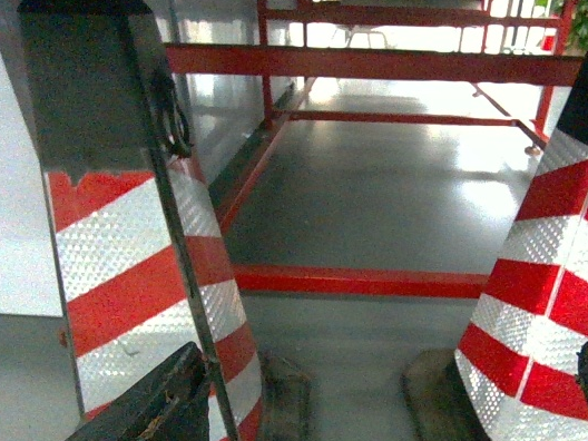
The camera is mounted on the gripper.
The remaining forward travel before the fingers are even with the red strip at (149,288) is 30.1cm.
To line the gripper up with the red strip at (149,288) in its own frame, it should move 21.3cm to the left and 18.4cm down.
